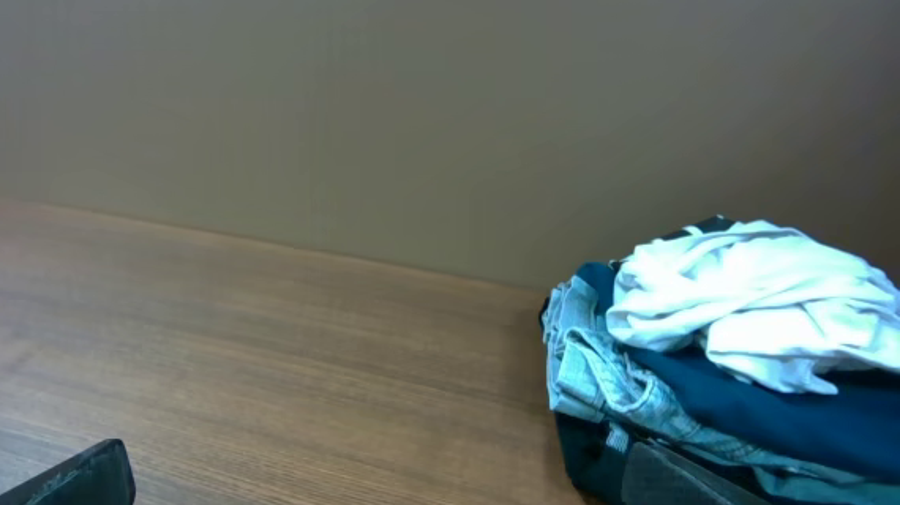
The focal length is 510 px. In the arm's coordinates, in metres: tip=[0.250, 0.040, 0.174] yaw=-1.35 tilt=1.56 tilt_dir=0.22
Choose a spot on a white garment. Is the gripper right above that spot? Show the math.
White garment: at (750, 305)
Spot straight below the gripper: below the picture
Gap right in the picture ~ 0.248 m
Gap up in the picture ~ 0.230 m
Picture right, in the arm's axes = (cos(yaw), sin(yaw)) = (cos(-1.35), sin(-1.35)) = (0.219, -0.976)
Picture up, in the arm's axes = (-sin(yaw), cos(yaw)) = (0.976, 0.219)
Move = gap right * picture right + gap up * picture up = 0.248 * (0.219, -0.976) + 0.230 * (0.976, 0.219) = (0.279, -0.192) m
Goal = tip + move = (0.250, 0.040) + (0.279, -0.192) = (0.529, -0.152) m
Distance to move = sqrt(0.279**2 + (-0.192)**2) = 0.339 m
Lined up (within 0.02 m)? 0.339 >= 0.02, so no
